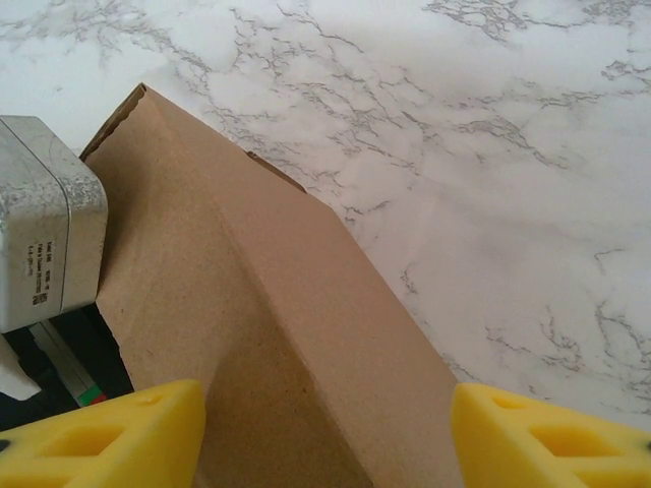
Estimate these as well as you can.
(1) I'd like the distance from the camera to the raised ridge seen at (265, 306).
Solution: It's roughly 94 millimetres from the lens.
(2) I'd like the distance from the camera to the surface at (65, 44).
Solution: It's roughly 371 millimetres from the lens.
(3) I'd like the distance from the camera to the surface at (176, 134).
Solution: It's roughly 110 millimetres from the lens.
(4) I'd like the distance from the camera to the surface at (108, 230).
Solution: It's roughly 118 millimetres from the lens.
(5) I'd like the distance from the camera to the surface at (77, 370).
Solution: It's roughly 122 millimetres from the lens.
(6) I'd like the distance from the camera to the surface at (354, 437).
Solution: It's roughly 86 millimetres from the lens.
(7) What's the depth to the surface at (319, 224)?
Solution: I'd say 193 millimetres.
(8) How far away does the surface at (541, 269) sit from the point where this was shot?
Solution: About 217 millimetres.
